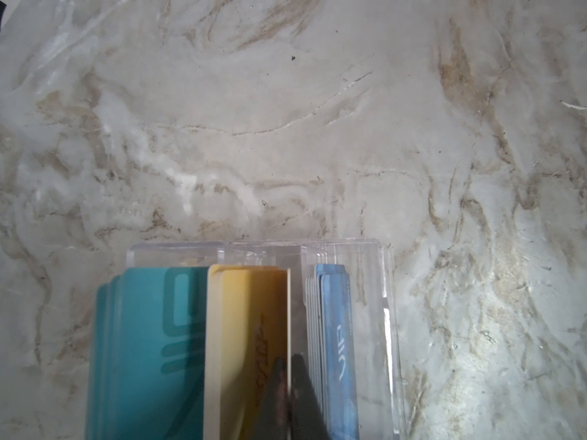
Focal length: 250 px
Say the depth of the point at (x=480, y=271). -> I'd say 5.8in.
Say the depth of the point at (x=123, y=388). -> I'd say 3.0in.
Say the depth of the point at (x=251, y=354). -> I'd say 3.6in.
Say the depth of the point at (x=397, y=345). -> I'd say 5.5in.
